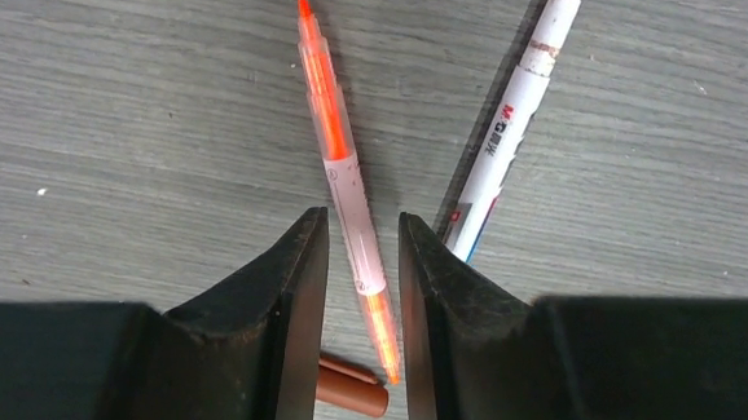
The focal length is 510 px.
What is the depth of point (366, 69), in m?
0.143
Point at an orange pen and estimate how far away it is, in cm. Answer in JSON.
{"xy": [325, 97], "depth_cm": 13.9}
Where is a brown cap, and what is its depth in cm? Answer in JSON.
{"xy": [346, 387], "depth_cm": 18.1}
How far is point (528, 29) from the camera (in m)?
0.140
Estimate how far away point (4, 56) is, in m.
0.139
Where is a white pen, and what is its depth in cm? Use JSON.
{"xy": [527, 87], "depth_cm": 13.6}
